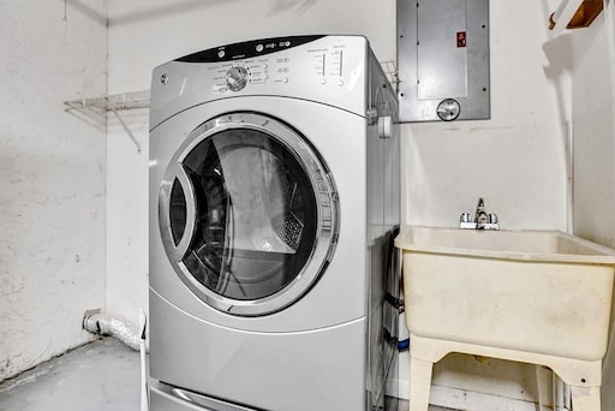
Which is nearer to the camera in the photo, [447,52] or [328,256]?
[328,256]

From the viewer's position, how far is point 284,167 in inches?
43.1

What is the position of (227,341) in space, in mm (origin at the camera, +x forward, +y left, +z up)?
(1111, 242, -410)

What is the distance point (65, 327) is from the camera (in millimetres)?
2057

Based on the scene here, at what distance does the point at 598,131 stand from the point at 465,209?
54cm

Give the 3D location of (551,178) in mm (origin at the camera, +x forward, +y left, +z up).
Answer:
(1538, -991, 111)

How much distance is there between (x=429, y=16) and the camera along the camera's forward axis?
1.64 metres

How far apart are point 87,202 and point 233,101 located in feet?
5.19

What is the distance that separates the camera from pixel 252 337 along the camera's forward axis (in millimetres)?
1075

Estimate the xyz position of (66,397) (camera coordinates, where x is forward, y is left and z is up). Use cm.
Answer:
(163, 108, -86)

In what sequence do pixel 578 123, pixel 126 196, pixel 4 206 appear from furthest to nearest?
pixel 126 196
pixel 4 206
pixel 578 123

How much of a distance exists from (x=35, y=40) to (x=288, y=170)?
1762 millimetres

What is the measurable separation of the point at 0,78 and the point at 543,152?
250cm

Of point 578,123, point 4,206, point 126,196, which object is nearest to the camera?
point 578,123

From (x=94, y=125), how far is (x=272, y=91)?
1.69 metres

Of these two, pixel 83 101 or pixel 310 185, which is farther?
pixel 83 101

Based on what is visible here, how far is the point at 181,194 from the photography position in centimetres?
118

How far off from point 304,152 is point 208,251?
0.48 metres

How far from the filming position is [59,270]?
2.02 meters

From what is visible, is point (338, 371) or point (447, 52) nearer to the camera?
point (338, 371)

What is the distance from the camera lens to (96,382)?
5.79 ft

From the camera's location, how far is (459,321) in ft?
3.62

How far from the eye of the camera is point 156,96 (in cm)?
121
